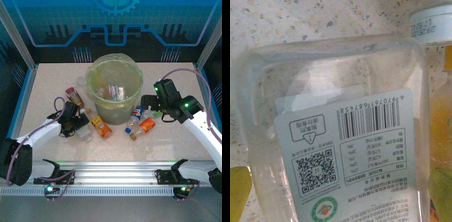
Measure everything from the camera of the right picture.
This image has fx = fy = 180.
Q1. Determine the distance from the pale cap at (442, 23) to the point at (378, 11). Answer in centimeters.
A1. 4.8 centimeters

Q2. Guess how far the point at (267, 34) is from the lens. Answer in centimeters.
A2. 10.5 centimeters

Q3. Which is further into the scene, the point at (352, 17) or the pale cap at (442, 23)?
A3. the point at (352, 17)

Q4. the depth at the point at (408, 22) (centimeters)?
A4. 13.2 centimeters

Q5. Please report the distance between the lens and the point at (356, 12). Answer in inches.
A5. 4.7 inches

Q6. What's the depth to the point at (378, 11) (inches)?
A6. 4.9 inches

